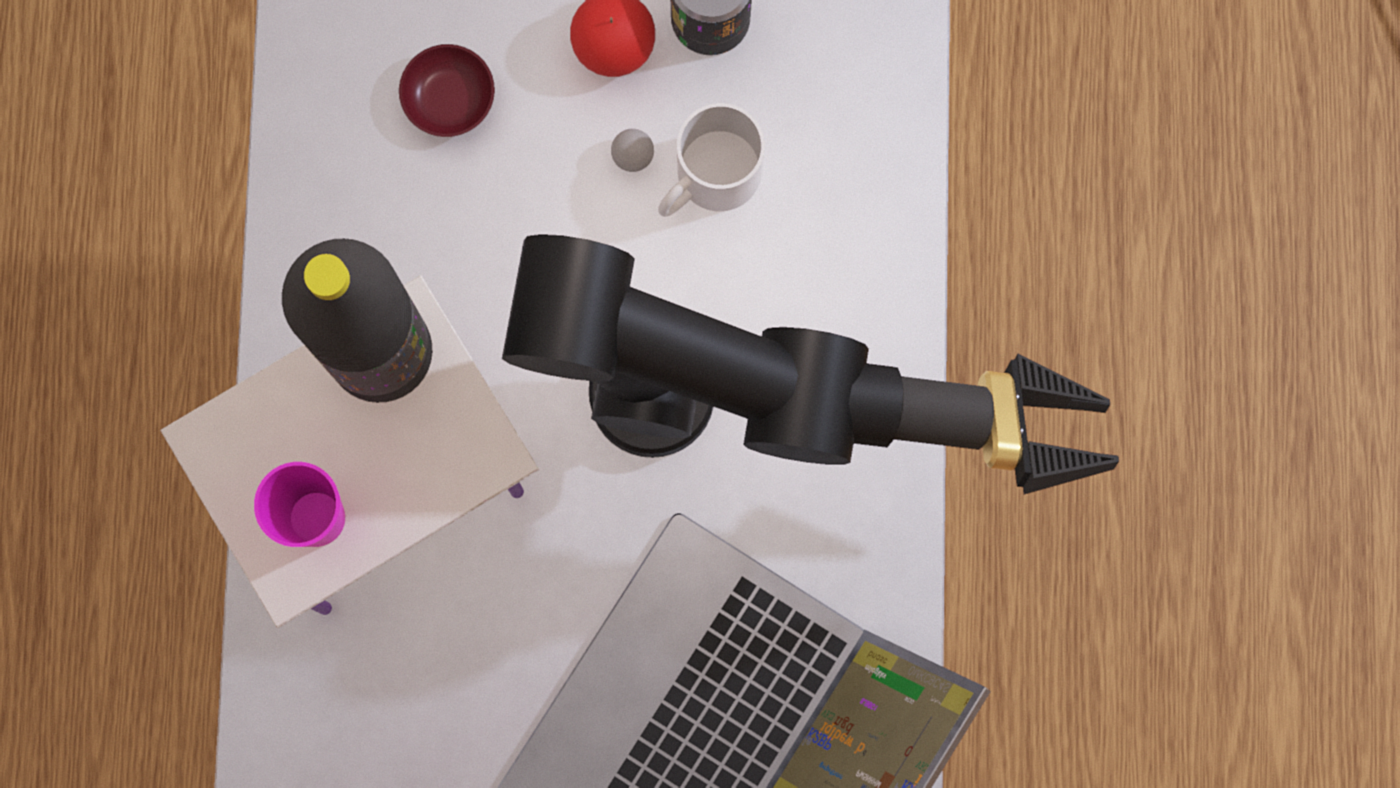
What's the camera depth reading for the mug at pixel (716, 160), in metres? No need to be exact. Answer in JSON.
=> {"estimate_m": 2.3}
Which of the bowl at pixel (446, 90) and the bottle at pixel (357, 319) is at the greater distance from the camera? Answer in JSON.
=> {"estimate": "bowl"}
Figure out whether the surface at (43, 609) or the cup at pixel (299, 506) is nearer the camera. Answer in JSON.
=> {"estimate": "cup at pixel (299, 506)"}
please estimate depth for the surface at (582, 707)
[metres] No need to be exact. Answer in JSON.
=> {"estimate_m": 2.2}
Depth reading at the surface at (538, 692), in metres? No need to be exact. Answer in JSON.
=> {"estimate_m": 2.2}
How far does the camera sit from the surface at (704, 563), in metres? No need to be exact. Answer in JSON.
=> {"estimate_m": 2.2}
